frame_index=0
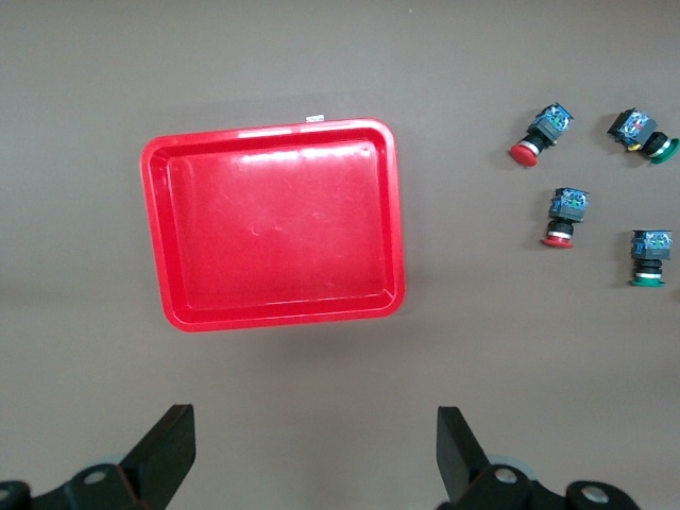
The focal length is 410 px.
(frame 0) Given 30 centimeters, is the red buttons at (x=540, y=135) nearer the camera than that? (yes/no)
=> no
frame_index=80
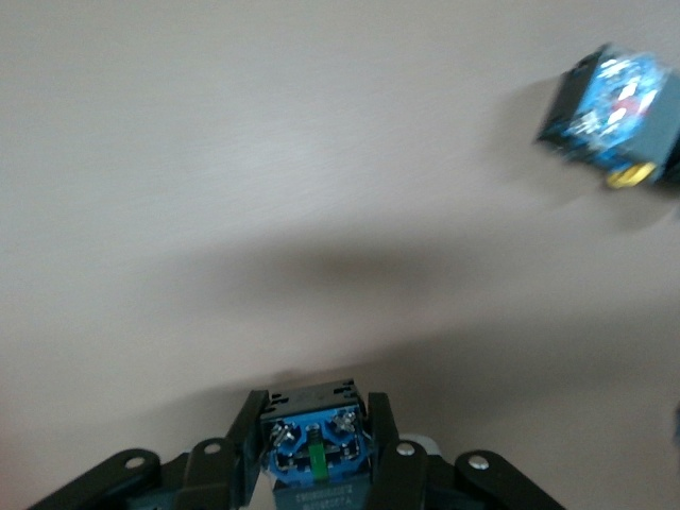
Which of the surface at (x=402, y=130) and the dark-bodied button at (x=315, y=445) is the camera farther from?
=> surface at (x=402, y=130)
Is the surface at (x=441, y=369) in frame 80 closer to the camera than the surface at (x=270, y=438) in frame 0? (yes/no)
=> yes
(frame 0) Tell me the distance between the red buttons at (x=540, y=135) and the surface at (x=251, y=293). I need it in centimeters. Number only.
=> 44.6
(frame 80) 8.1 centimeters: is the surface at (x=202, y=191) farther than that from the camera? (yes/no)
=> yes
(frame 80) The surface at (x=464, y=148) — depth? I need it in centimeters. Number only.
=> 17.9
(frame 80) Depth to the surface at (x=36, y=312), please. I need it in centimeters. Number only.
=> 17.9
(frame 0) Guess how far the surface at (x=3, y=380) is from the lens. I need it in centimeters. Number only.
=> 61.5
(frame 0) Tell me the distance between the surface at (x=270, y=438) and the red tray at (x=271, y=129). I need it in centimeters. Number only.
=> 45.5
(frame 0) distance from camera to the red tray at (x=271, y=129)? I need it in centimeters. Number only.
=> 53.0
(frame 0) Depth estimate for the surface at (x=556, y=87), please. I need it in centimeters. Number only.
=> 54.3
